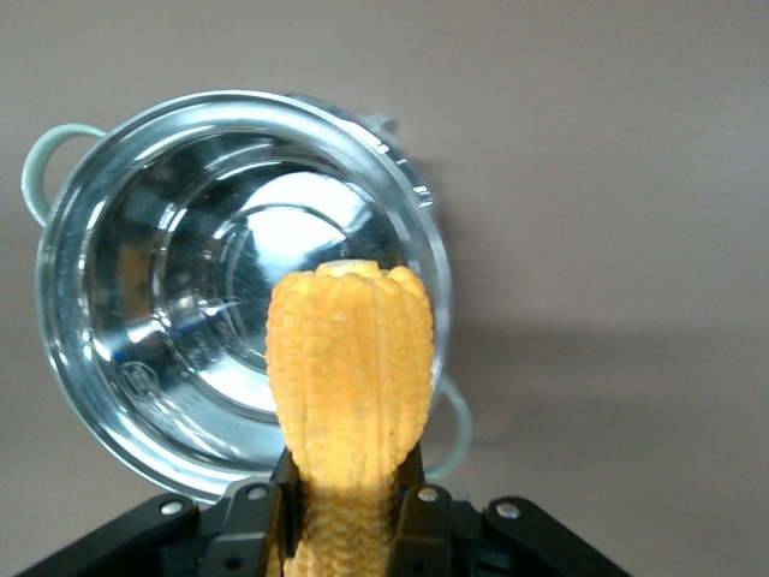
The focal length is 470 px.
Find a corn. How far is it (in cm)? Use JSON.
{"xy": [349, 323], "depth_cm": 12.3}
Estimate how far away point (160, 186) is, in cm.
29.2
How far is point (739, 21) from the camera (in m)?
0.34
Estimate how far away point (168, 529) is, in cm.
10.3
